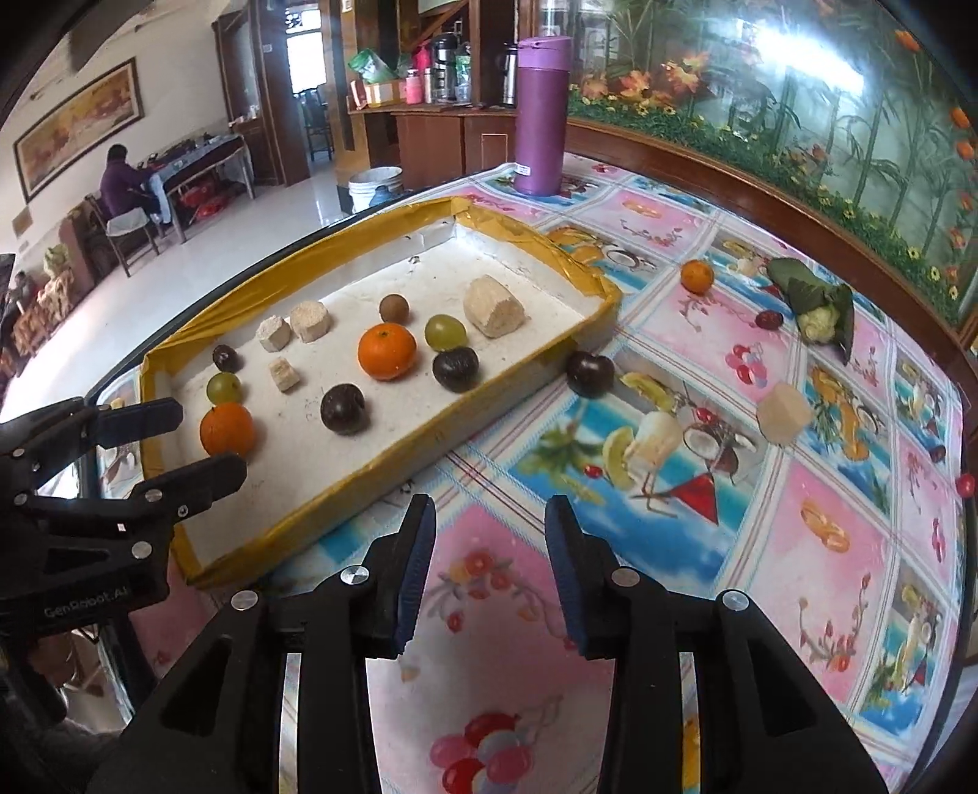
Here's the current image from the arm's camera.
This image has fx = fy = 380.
Q1. If a person described the beige block at x=782, y=411 as being to the left of the purple bottle at x=535, y=156 here, did they get it right?
A1. no

Q2. If a robot told to pick up whichever of the beige block at x=782, y=411 or the pale chunk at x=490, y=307 is on the right grabbed the wrong one, which did it grab?
A2. the pale chunk

Q3. Adding atmospheric haze in post, where far objects fade toward gray, which of the purple bottle at x=535, y=156 or the pale chunk would fade more toward gray?
A3. the purple bottle

